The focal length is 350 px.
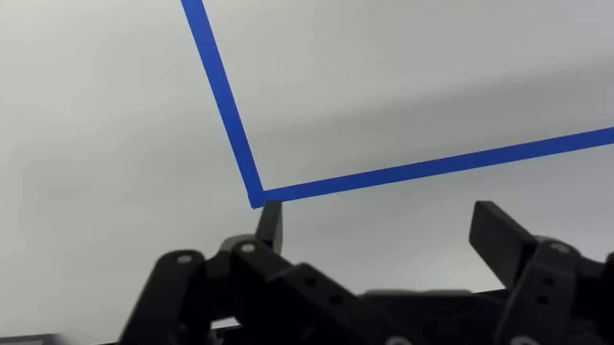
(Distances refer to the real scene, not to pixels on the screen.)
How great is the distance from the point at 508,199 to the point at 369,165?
0.674 feet

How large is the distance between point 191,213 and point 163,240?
74 mm

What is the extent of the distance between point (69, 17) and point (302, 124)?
0.293 m

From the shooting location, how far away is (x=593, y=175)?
1.557 ft

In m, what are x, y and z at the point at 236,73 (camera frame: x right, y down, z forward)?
(-0.086, -0.120, 0.430)

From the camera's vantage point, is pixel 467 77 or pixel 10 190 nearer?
pixel 467 77

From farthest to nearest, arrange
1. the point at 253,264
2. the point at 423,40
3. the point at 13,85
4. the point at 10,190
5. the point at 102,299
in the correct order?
the point at 102,299 → the point at 10,190 → the point at 13,85 → the point at 423,40 → the point at 253,264

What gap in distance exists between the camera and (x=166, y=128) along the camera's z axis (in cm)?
46.6

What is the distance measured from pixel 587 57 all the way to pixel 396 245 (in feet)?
1.111

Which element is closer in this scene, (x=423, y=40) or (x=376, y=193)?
(x=423, y=40)

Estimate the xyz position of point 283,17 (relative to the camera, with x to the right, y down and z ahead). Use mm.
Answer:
(-26, -175, 398)

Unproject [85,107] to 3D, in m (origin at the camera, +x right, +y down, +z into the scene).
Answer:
(-0.285, -0.084, 0.457)

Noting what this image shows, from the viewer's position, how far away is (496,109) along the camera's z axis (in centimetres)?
43.8

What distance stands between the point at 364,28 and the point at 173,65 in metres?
0.230

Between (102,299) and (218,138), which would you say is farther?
(102,299)

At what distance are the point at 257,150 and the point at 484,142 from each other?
29.8cm

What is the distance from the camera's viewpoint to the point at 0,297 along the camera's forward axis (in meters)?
0.633

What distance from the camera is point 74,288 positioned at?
0.615m

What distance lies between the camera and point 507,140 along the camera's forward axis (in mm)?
456

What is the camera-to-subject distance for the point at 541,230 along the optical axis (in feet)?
1.707

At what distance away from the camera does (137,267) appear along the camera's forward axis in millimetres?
587

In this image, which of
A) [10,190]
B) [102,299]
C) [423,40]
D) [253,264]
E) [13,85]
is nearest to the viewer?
[253,264]

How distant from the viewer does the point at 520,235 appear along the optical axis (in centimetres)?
12.5
